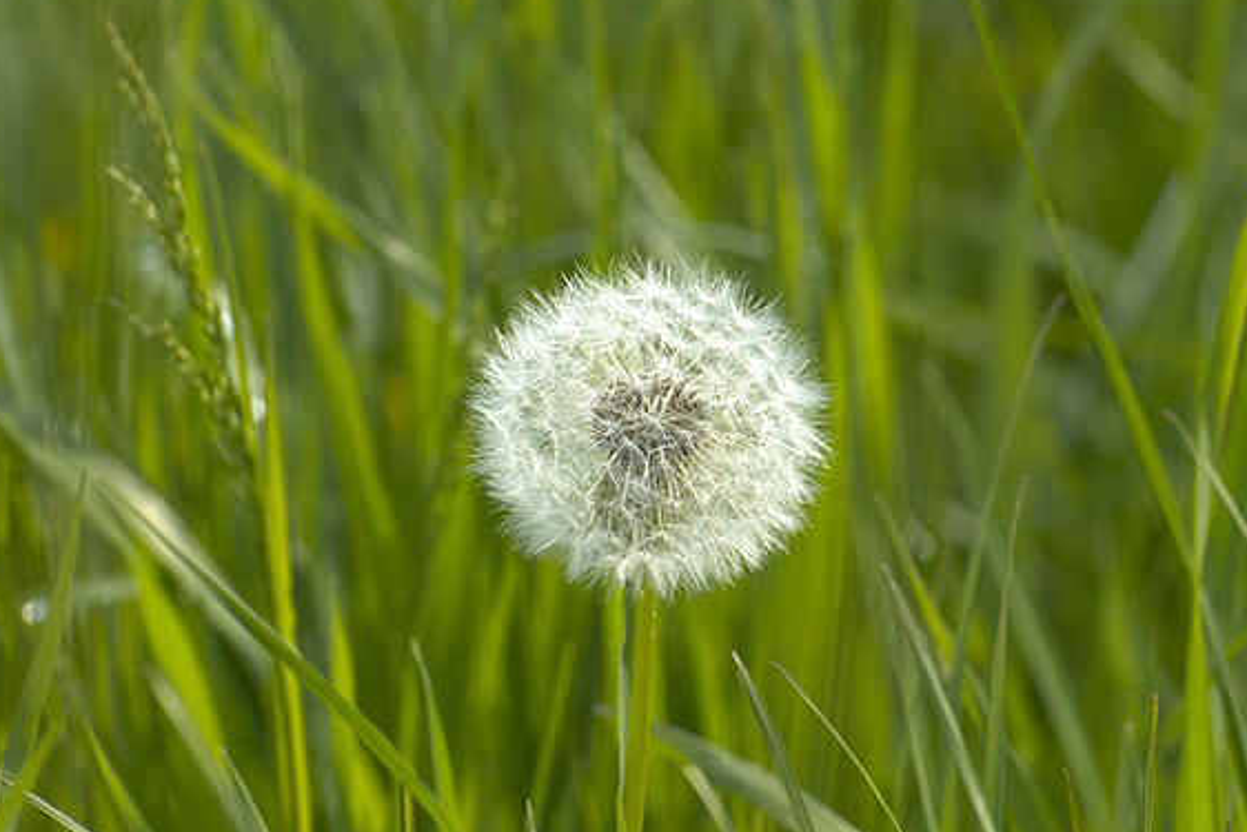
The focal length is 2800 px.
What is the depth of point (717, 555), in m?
0.37
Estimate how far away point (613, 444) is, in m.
0.37
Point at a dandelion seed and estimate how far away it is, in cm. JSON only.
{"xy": [651, 429], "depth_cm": 36.9}
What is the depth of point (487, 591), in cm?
46.3
